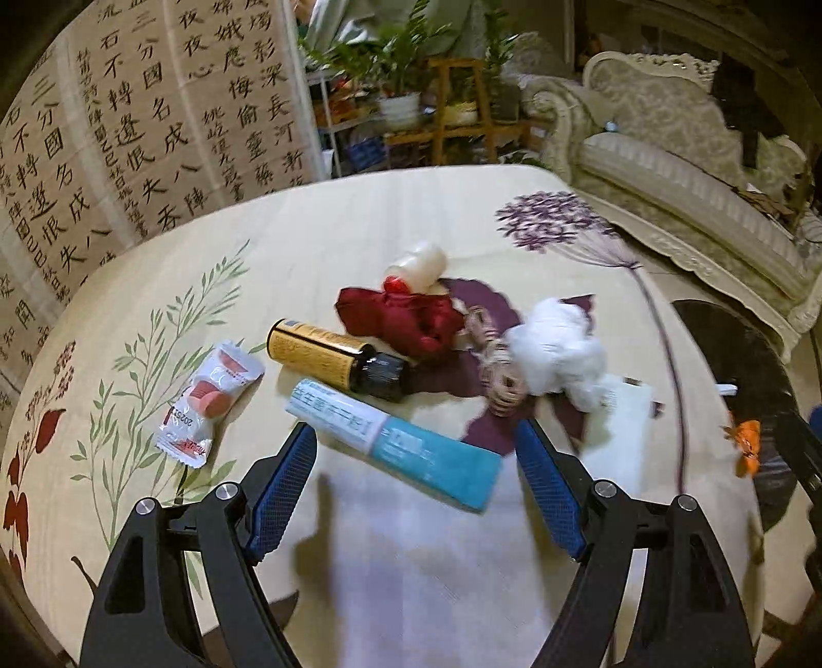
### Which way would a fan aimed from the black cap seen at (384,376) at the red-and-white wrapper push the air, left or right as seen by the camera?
left

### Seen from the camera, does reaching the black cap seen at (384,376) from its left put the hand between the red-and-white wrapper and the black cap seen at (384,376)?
yes

